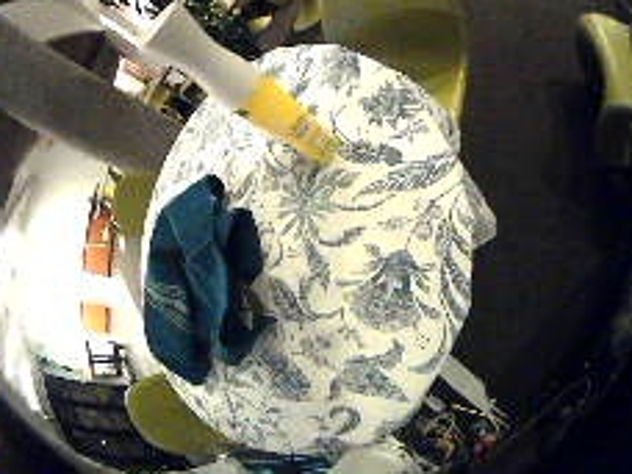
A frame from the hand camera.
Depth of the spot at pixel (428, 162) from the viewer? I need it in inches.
Roughly 8.1 in.
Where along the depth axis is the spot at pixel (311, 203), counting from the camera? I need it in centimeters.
Roughly 28.2 cm.
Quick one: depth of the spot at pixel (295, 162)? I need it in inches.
Roughly 12.0 in.
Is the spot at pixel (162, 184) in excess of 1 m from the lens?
No.
